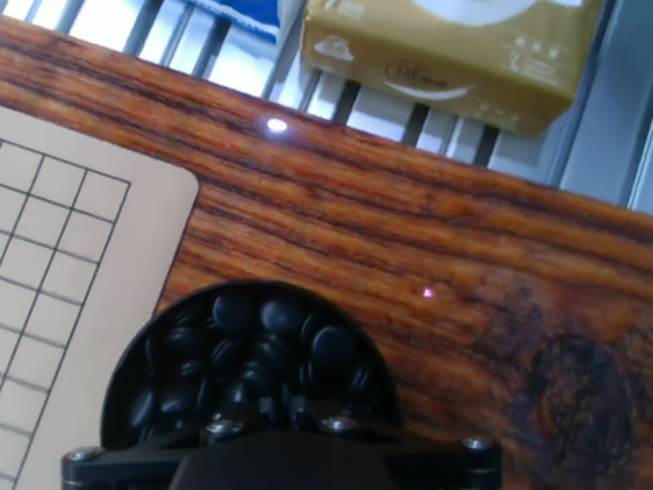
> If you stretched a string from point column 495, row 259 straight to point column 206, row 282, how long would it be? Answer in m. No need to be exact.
approx. 0.15 metres
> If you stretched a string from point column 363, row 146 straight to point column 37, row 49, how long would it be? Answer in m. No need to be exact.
approx. 0.18 metres
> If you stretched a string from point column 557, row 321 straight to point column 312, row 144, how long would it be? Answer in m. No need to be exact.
approx. 0.16 metres
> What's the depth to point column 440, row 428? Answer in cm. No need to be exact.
approx. 31 centimetres
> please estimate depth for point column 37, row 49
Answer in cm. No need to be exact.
approx. 32 centimetres
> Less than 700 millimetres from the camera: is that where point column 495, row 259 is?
yes
